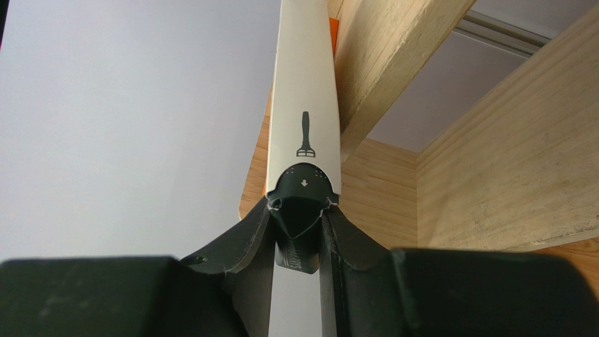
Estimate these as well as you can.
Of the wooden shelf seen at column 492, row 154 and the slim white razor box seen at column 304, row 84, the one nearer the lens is the slim white razor box.
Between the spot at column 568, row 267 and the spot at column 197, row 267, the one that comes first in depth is the spot at column 568, row 267.
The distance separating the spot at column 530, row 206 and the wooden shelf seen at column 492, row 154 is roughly 8.2 centimetres.
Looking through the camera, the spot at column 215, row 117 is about 54.5 centimetres away.
